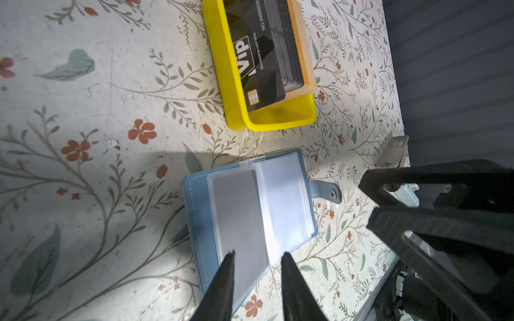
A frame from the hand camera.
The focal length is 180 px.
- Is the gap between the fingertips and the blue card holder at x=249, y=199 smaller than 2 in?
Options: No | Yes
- No
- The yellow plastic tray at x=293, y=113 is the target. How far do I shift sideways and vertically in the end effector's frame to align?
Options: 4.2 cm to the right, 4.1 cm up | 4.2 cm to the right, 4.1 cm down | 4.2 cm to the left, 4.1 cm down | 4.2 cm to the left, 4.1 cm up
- 4.2 cm to the right, 4.1 cm up
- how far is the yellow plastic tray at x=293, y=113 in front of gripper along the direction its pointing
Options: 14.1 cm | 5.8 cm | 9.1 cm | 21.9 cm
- 14.1 cm
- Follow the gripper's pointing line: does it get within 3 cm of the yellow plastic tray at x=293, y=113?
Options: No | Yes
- No
